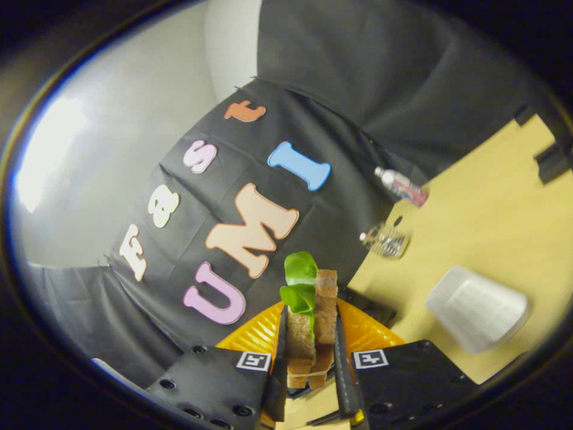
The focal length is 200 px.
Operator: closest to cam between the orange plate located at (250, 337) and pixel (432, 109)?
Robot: The orange plate located at (250, 337).
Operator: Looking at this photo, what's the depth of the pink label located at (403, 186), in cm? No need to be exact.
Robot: 50 cm.
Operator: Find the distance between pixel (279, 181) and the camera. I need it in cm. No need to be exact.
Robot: 86 cm.
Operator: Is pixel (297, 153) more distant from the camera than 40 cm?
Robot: Yes.
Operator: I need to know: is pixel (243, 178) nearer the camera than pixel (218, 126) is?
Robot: Yes.
